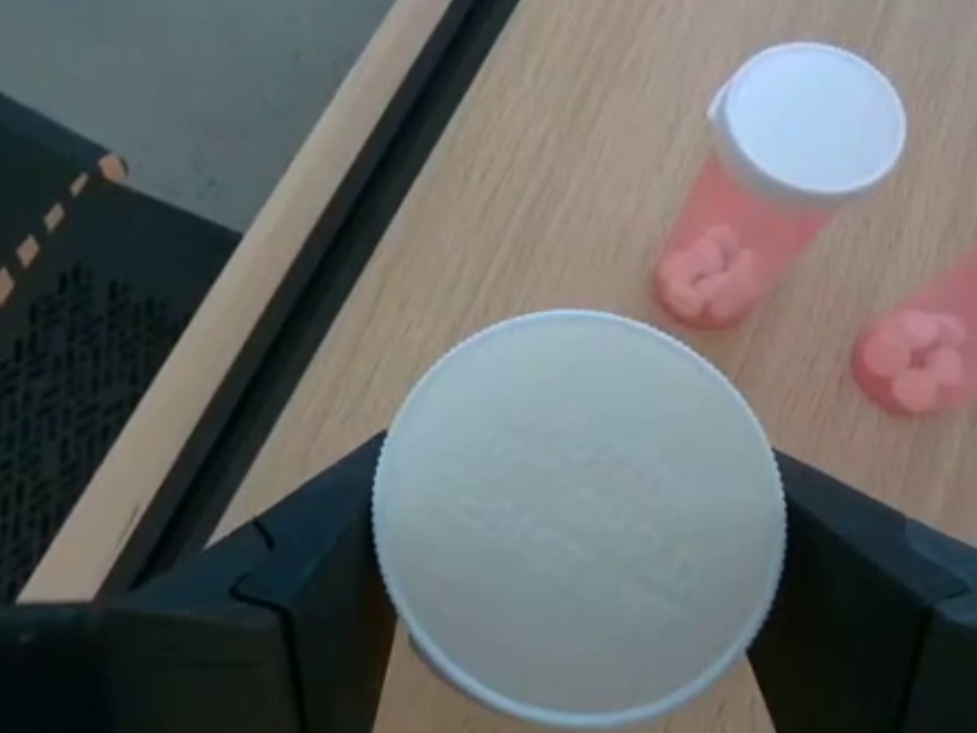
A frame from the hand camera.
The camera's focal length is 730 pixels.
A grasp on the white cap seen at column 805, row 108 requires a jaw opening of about 1 inch.
